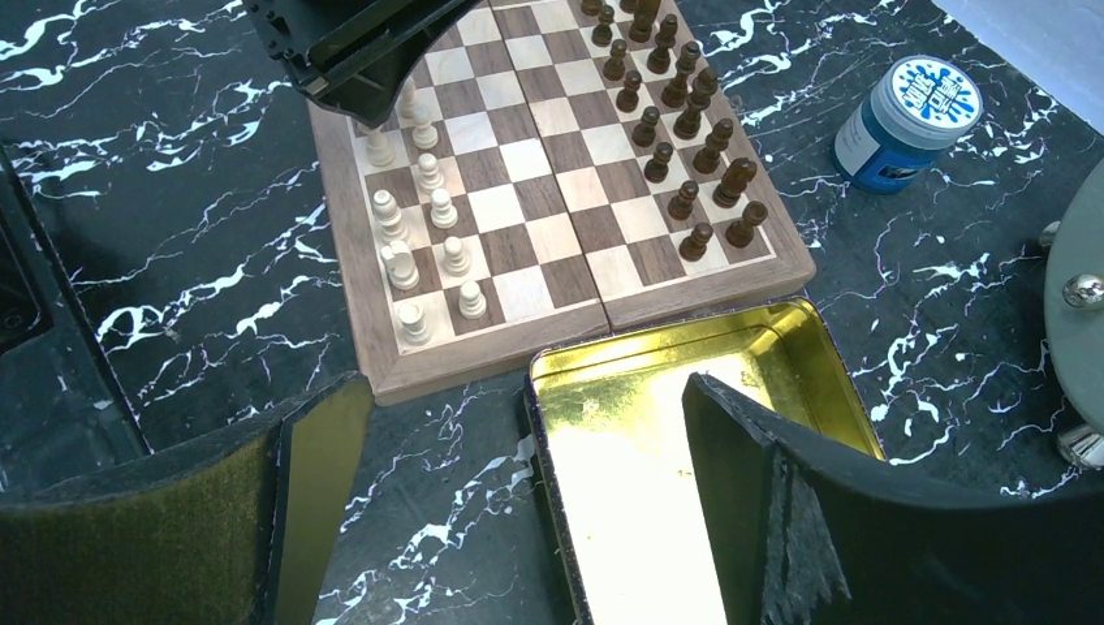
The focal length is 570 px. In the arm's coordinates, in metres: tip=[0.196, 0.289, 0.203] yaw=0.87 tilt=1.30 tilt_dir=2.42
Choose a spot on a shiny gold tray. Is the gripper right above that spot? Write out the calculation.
Shiny gold tray: pixel (603, 397)
Going straight down, the gripper lands at: (518, 486)
Offset right in the picture ≈ 0.050 m
Offset up in the picture ≈ 0.051 m
Picture right, in the arm's axes = (cos(yaw), sin(yaw)) = (cos(0.87), sin(0.87)) = (0.645, 0.764)
Picture up, in the arm's axes = (-sin(yaw), cos(yaw)) = (-0.764, 0.645)
Move = offset right · picture right + offset up · picture up = 0.050 · (0.645, 0.764) + 0.051 · (-0.764, 0.645) = (-0.007, 0.071) m
Target = tip + move = (0.196, 0.289) + (-0.007, 0.071) = (0.189, 0.360) m
Length of the move = √((-0.007)² + 0.071²) = 0.071 m
Lined up (within 0.02 m)? 0.071 ≥ 0.02, so no
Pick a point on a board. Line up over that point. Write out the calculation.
Board: pixel (569, 235)
Going straight down, the gripper lands at: (518, 486)
Offset right in the picture ≈ 0.030 m
Offset up in the picture ≈ 0.148 m
Picture right, in the arm's axes = (cos(yaw), sin(yaw)) = (cos(0.87), sin(0.87)) = (0.645, 0.764)
Picture up, in the arm's axes = (-sin(yaw), cos(yaw)) = (-0.764, 0.645)
Move = offset right · picture right + offset up · picture up = 0.030 · (0.645, 0.764) + 0.148 · (-0.764, 0.645) = (-0.094, 0.118) m
Target = tip + move = (0.196, 0.289) + (-0.094, 0.118) = (0.102, 0.407) m
Length of the move = √((-0.094)² + 0.118²) = 0.151 m
Already lined up (within 0.02 m)? 0.151 ≥ 0.02, so no
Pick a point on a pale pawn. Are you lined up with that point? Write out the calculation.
Pale pawn: pixel (396, 254)
Going straight down, the gripper lands at: (518, 486)
Offset right in the picture ≈ -0.066 m
Offset up in the picture ≈ 0.111 m
Picture right, in the arm's axes = (cos(yaw), sin(yaw)) = (cos(0.87), sin(0.87)) = (0.645, 0.764)
Picture up, in the arm's axes = (-sin(yaw), cos(yaw)) = (-0.764, 0.645)
Move = offset right · picture right + offset up · picture up = -0.066 · (0.645, 0.764) + 0.111 · (-0.764, 0.645) = (-0.127, 0.021) m
Target = tip + move = (0.196, 0.289) + (-0.127, 0.021) = (0.069, 0.310) m
Length of the move = √((-0.127)² + 0.021²) = 0.129 m
Lined up (within 0.02 m)? 0.129 ≥ 0.02, so no
